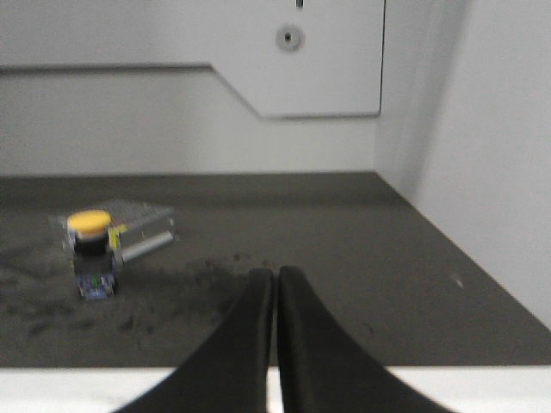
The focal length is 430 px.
Along the viewing direction, how far away is the surface at (182, 342)?
A) 69.8 cm
B) 288.6 cm
C) 34.3 cm
D) 141.9 cm
Answer: C
Report the depth value at the surface at (26, 64).
A) 45.0 cm
B) 64.6 cm
C) 92.7 cm
Answer: C
How far is it from the surface at (87, 329) over to the surface at (202, 392)?
A) 23.2 cm
B) 34.6 cm
Answer: B
What's the spatial distance between the surface at (182, 342) and the surface at (329, 234)?
A) 13.5 cm
B) 28.8 cm
Answer: B
Distance of the surface at (329, 234) from the lens?
A) 124.2 cm
B) 58.1 cm
C) 27.2 cm
Answer: B
How long would a straight line from the surface at (206, 187) to the surface at (26, 64) be?
A) 24.2 cm
B) 48.5 cm
C) 68.6 cm
D) 34.3 cm
Answer: B
